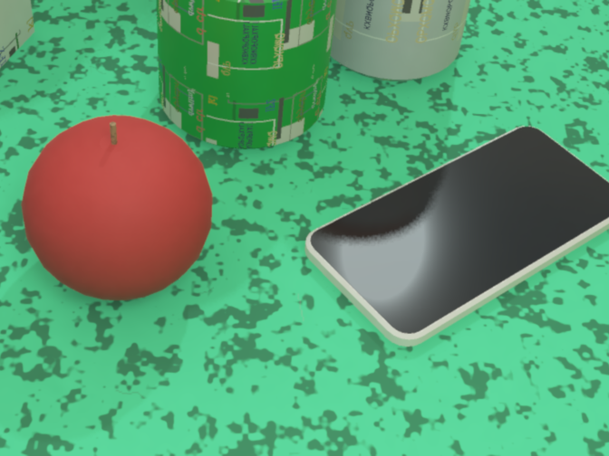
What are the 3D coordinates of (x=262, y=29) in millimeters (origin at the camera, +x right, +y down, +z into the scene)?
(-20, -92, 473)

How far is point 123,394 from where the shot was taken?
1.386 feet

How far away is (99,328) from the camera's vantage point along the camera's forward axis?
17.51 inches

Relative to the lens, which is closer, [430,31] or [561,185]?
[561,185]

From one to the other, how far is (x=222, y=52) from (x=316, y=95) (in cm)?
6.6

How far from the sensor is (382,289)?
1.517 feet

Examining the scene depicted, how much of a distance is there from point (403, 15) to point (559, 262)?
0.156 metres

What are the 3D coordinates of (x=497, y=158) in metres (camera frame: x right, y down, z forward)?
(0.100, -0.036, 0.531)

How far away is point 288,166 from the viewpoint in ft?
1.727

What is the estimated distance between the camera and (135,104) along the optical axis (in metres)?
0.551

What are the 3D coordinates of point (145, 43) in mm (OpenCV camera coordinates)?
(-92, -106, 589)

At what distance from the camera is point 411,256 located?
478mm

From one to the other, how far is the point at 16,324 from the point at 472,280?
8.07 inches

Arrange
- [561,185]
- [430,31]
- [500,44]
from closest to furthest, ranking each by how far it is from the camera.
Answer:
[561,185] < [430,31] < [500,44]

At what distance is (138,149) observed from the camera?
0.417 m

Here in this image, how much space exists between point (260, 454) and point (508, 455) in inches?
3.99

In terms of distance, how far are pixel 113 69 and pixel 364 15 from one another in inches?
5.62

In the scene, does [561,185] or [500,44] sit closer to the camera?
[561,185]

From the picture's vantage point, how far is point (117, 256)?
1.345 ft

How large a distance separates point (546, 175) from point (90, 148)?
238mm

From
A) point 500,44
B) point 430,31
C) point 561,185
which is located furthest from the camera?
point 500,44

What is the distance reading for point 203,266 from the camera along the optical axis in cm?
47.5
